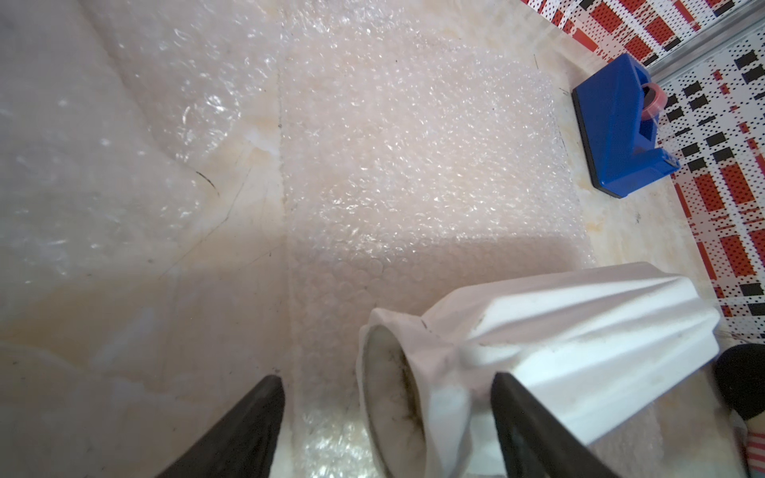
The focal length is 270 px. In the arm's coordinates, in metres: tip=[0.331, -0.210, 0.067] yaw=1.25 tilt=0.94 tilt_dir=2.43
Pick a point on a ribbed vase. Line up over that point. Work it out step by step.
Ribbed vase: at (580, 332)
Where the gripper would land: (336, 375)
Error right in the picture ≈ 0.091 m
Error up in the picture ≈ 0.019 m
Picture right, in the arm's axes = (cos(yaw), sin(yaw)) = (cos(1.25), sin(1.25)) = (0.315, 0.949)
Picture up, in the arm's axes = (-sin(yaw), cos(yaw)) = (-0.949, 0.315)
Move = error right × picture right + error up × picture up = 0.091 × (0.315, 0.949) + 0.019 × (-0.949, 0.315) = (0.011, 0.092) m
Goal = tip + move = (0.331, -0.210) + (0.011, 0.092) = (0.342, -0.118) m
Distance to move = √(0.011² + 0.092²) = 0.093 m
Lined up before the move (within 0.02 m)? 0.093 ≥ 0.02, so no
